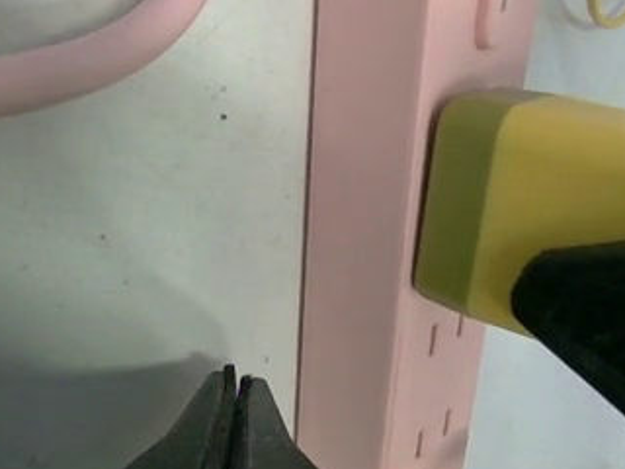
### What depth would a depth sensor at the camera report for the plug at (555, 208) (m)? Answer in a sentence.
By my estimate, the plug at (555, 208) is 0.138 m from the camera.

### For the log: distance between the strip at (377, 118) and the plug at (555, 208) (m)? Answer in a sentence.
Taking depth into account, the strip at (377, 118) and the plug at (555, 208) are 0.037 m apart.

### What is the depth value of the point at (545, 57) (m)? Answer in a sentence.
Seen from the camera, the point at (545, 57) lies at a depth of 0.246 m.

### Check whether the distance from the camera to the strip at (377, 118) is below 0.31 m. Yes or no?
yes

